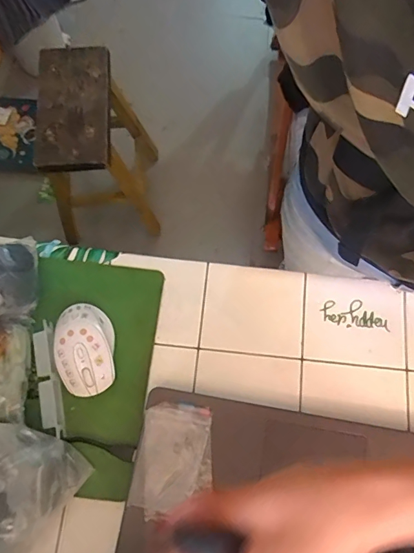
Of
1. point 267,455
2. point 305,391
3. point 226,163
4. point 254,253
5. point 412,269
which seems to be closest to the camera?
point 412,269

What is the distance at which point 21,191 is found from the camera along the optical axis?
1.405m

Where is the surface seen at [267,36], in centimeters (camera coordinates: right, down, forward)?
(21.5, -85.0, 151.0)

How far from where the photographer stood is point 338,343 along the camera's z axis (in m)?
0.502

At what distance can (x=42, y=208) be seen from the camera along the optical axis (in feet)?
4.769

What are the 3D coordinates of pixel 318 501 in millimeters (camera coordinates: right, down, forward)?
(56, 112, 215)

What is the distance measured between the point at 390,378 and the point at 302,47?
37.9 cm

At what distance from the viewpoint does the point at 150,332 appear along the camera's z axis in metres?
0.505

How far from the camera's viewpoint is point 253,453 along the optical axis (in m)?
0.440

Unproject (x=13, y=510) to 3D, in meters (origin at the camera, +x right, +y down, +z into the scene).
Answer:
(-0.172, 0.208, 0.390)

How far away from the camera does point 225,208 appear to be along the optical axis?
1307 mm

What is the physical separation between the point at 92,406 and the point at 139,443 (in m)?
0.066

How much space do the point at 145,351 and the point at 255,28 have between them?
1.403 meters

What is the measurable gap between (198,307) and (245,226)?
0.789 metres

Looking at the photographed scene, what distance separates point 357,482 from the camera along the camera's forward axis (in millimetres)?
217

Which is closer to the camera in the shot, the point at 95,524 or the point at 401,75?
the point at 401,75

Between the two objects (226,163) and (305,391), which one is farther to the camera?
(226,163)

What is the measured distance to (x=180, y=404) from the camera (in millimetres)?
465

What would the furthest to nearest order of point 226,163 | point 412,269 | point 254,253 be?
point 226,163, point 254,253, point 412,269

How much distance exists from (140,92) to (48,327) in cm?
112.3

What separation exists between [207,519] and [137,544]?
0.799ft

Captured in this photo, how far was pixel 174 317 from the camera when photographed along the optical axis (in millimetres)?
511

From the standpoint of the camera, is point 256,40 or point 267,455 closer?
point 267,455
